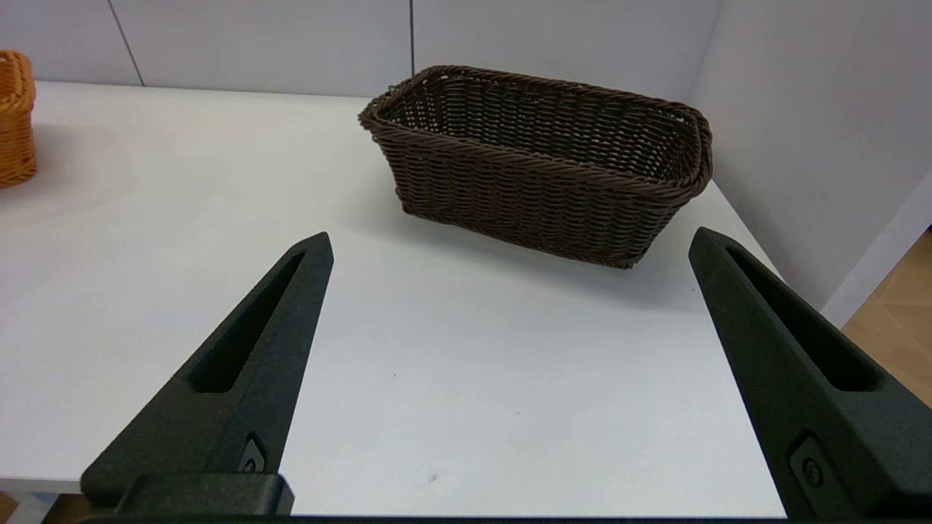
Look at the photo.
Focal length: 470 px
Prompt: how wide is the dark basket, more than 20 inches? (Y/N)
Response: N.

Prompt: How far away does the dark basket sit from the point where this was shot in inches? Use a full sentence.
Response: In camera coordinates, the dark basket has a depth of 13.7 inches.

